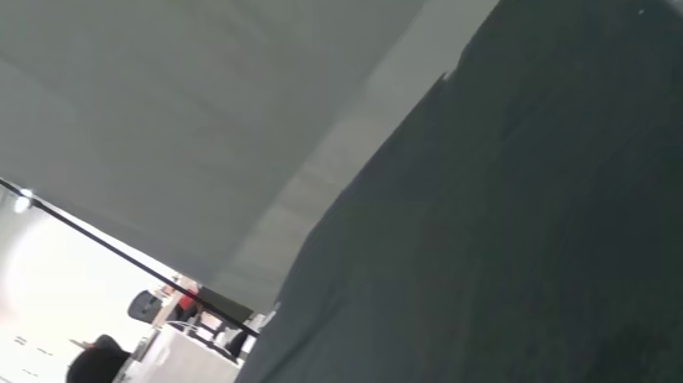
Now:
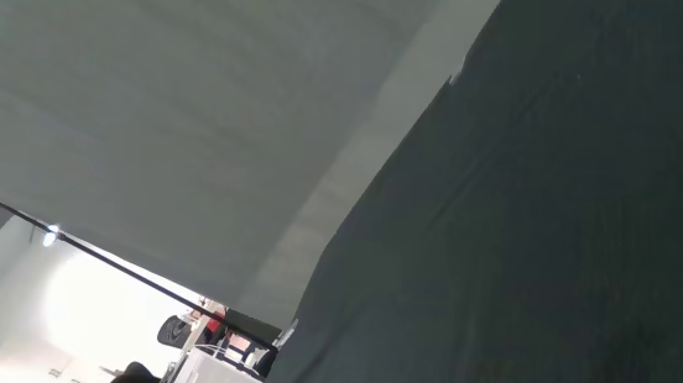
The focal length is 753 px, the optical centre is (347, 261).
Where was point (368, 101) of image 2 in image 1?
[356, 88]
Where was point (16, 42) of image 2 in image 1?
[3, 4]
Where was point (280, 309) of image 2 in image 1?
[257, 288]
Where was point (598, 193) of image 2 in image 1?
[596, 200]
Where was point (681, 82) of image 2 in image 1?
[682, 99]
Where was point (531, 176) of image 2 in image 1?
[528, 178]
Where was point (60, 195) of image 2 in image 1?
[38, 162]
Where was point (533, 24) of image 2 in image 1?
[534, 27]
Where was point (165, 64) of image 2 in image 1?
[154, 37]
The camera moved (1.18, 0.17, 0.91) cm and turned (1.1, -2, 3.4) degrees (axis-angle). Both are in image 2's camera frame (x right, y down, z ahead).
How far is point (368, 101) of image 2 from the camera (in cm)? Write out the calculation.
In image 1: (356, 88)
Lens distortion: small
Without the rotation = (356, 88) rotated by (-1.1, 2, -3.4) degrees = (372, 102)
Shift in x = 372 − 368 = 4 px, too small to triangulate
Estimated depth ≈ 182.2 cm
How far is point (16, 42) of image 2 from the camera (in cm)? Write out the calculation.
In image 1: (3, 4)
Lens distortion: small
Without the rotation = (3, 4) rotated by (-1.1, 2, -3.4) degrees = (22, 43)
Shift in x = 22 − 16 = 6 px, too small to triangulate
Estimated depth ≈ 188.6 cm
